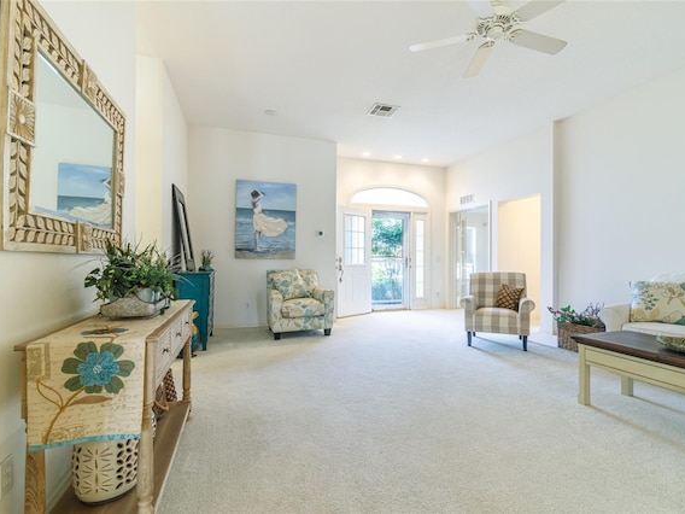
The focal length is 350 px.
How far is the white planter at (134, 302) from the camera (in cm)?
162.3
